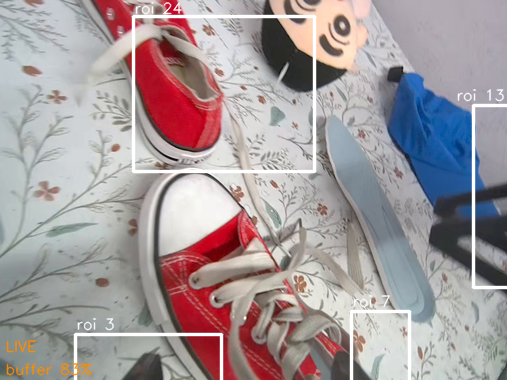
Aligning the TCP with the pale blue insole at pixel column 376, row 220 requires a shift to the right.
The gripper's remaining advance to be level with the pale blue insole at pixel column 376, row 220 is 23.0cm.
